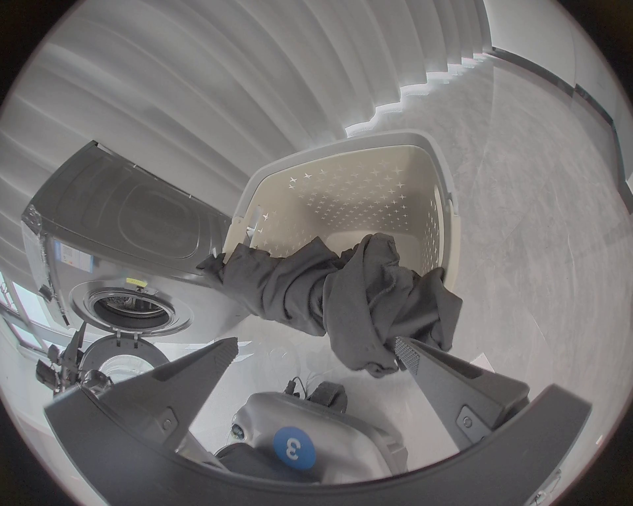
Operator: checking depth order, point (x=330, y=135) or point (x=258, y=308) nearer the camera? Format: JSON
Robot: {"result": "point (x=258, y=308)"}
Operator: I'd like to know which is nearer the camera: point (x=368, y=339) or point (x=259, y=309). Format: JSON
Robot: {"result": "point (x=368, y=339)"}
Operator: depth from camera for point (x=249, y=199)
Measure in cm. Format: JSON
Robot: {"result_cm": 36.9}
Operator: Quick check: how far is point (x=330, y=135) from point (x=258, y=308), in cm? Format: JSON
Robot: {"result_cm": 77.4}
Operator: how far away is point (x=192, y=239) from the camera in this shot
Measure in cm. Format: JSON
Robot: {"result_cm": 47.1}
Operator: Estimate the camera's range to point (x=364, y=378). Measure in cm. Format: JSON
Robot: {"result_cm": 41.8}
